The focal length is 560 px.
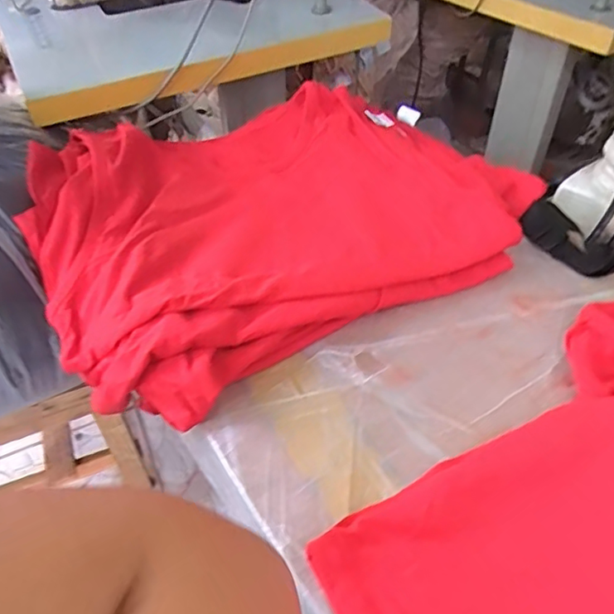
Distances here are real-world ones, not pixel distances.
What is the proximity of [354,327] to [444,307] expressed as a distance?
0.099 metres

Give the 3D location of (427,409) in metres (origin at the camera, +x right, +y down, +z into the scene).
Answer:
(0.105, 0.090, 0.497)

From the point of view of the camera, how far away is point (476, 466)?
0.440 metres

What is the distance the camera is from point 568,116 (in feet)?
3.664

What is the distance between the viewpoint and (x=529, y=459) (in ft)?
1.437

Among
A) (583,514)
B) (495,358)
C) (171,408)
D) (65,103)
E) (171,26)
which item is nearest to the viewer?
(583,514)

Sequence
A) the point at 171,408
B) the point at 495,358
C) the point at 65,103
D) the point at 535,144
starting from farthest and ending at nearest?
the point at 535,144 > the point at 65,103 > the point at 495,358 > the point at 171,408

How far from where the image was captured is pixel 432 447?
472mm

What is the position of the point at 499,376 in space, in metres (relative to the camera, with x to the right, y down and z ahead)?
(0.176, 0.064, 0.520)

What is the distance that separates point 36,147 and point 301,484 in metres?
0.488

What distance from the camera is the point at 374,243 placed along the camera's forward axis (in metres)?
0.601

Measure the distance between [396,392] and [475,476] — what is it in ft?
0.336

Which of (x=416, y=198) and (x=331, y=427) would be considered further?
(x=416, y=198)

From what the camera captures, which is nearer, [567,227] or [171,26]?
[567,227]

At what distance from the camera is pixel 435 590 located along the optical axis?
385mm

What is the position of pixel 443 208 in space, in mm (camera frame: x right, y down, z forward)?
(155, -112, 638)

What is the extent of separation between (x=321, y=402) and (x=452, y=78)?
1721 millimetres

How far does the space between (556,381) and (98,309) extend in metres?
0.432

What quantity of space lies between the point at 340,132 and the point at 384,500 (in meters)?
0.481

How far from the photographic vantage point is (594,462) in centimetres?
43.3

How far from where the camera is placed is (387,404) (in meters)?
0.497

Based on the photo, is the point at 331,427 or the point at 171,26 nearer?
the point at 331,427

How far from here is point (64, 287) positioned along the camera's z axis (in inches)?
21.72
